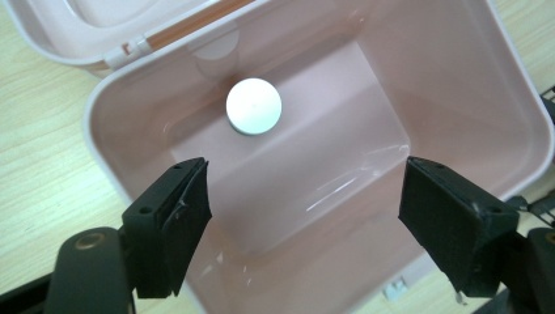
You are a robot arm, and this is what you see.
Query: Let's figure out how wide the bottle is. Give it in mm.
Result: 40
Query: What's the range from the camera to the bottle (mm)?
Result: 204
